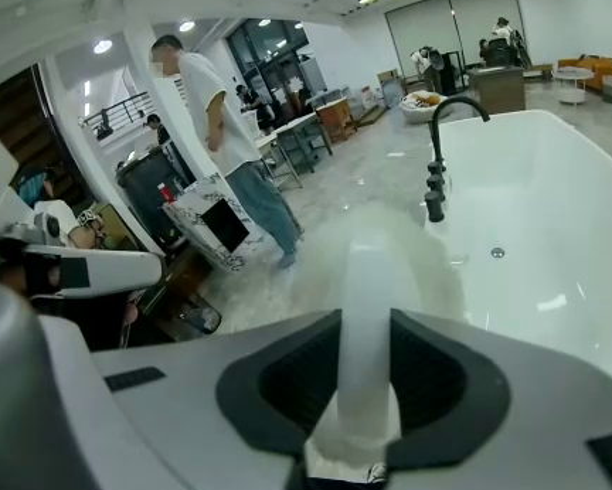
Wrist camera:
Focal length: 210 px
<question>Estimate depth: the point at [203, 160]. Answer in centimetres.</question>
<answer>211.3 centimetres</answer>
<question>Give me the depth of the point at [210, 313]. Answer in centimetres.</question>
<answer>164.7 centimetres</answer>
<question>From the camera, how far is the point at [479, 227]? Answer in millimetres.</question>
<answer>882 millimetres</answer>
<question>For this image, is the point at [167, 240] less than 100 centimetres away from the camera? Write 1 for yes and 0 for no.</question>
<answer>0</answer>
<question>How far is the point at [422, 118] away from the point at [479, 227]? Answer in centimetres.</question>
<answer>279.4 centimetres</answer>
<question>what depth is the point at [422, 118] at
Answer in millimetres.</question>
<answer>2667 millimetres</answer>
